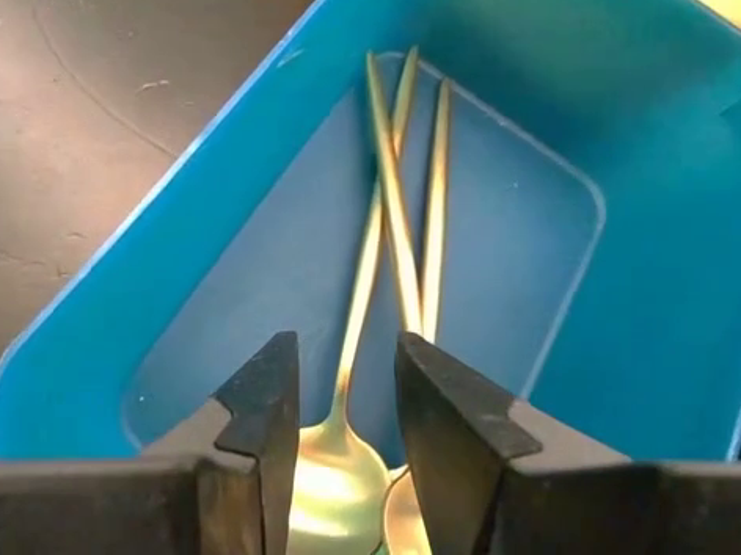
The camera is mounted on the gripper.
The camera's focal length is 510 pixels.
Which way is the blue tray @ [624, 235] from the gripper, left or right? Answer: right
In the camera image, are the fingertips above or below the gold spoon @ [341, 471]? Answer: above
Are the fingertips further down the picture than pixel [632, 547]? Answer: no
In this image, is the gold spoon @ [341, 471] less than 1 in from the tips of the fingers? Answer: no
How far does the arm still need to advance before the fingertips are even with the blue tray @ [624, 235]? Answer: 3 in
